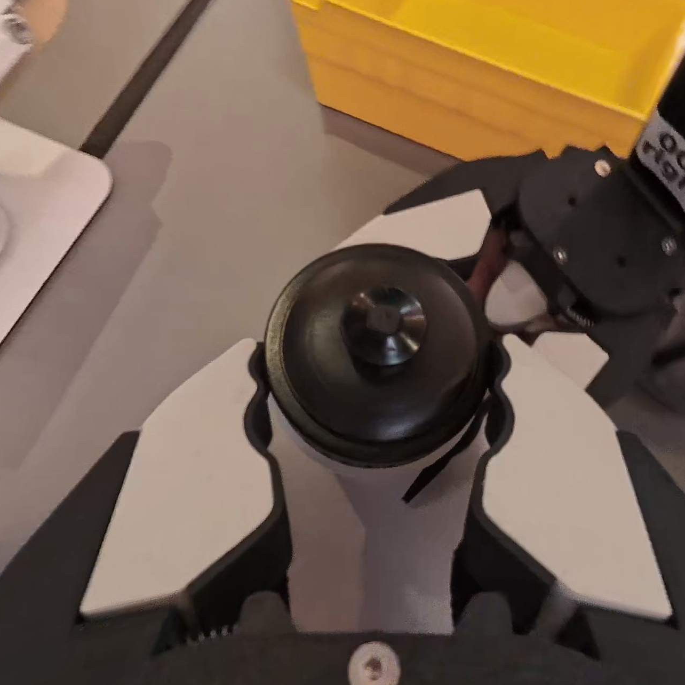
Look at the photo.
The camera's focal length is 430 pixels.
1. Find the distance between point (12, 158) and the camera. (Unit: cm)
The camera is 40.9 cm from point (12, 158).
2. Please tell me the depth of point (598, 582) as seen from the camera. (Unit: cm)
Around 5.6 cm.
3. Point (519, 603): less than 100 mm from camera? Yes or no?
Yes
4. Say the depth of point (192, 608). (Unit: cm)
I'd say 6.1 cm.
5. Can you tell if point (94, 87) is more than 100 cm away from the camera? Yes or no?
No
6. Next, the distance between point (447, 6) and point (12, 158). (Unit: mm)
My estimate is 426 mm.
